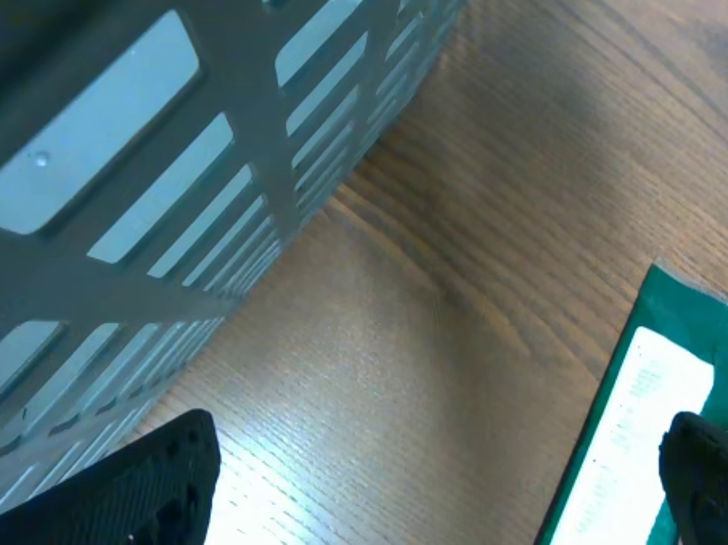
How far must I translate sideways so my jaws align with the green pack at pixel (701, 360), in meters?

Right by 0.156 m

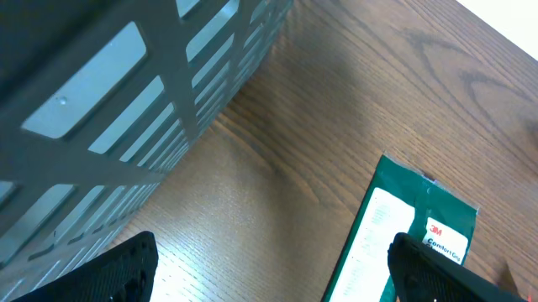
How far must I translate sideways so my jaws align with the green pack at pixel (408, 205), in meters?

Right by 0.154 m

